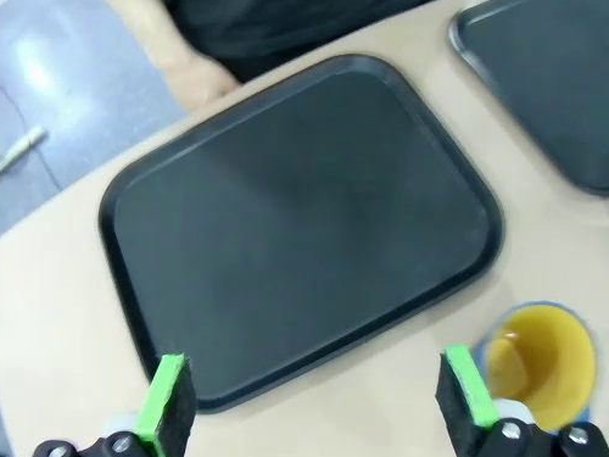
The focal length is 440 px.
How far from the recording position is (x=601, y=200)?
35.5 cm

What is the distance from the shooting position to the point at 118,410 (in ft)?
1.187

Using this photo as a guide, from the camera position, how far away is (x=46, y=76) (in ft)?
5.915

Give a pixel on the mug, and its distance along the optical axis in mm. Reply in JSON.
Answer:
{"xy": [537, 360], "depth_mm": 293}

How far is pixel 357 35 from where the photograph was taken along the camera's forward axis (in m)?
0.463

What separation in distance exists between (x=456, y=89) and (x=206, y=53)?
1.001 ft

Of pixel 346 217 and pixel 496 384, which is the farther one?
pixel 346 217

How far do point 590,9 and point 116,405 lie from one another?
2.303ft

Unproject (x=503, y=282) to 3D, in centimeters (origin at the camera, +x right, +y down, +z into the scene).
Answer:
(16.9, 4.5, 34.8)

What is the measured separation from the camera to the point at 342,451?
323mm

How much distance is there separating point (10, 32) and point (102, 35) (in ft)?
2.917

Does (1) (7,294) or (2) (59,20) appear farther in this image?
(2) (59,20)

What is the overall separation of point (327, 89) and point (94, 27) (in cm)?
196.5

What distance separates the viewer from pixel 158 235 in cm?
41.1

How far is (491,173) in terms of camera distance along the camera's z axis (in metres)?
0.382

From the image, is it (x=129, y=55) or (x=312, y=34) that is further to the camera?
(x=129, y=55)

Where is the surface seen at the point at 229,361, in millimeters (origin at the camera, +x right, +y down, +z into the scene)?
(-64, 112, 359)

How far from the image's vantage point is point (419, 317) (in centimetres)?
35.0
